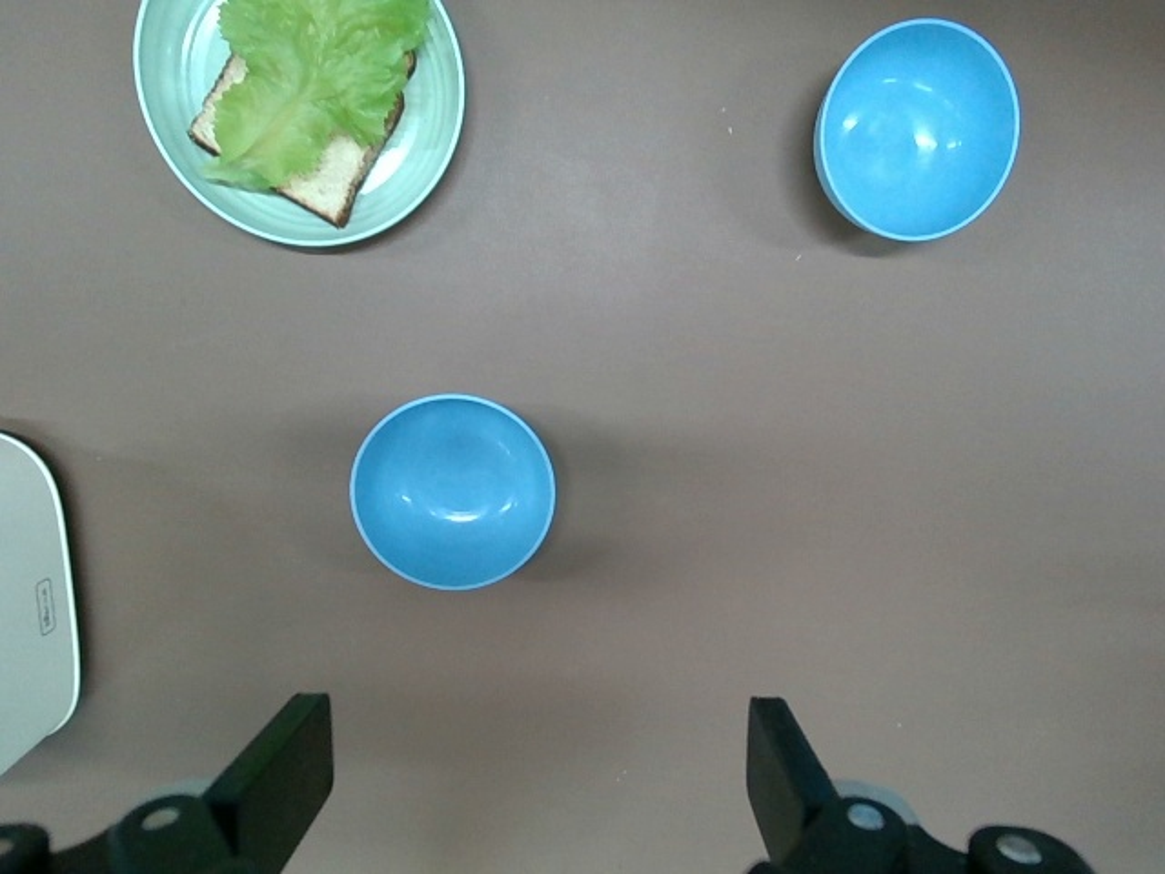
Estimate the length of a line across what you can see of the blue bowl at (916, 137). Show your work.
Physical span ≈ 13.2 cm
Opposite edges: (831, 86), (1006, 174)
Span in pixels = √((1006 - 831)² + (174 - 86)²) = 196 px
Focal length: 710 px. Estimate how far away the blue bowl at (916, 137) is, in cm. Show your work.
Depth = focal length · physical span / span in pixels = 710 · 13.2 / 196 = 47.8 cm
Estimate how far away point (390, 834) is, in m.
0.576
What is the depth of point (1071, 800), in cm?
62.6
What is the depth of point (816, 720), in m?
0.588
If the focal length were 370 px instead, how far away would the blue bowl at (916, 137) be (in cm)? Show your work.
Depth = focal length · physical span / span in pixels = 370 · 13.2 / 196 = 24.9 cm
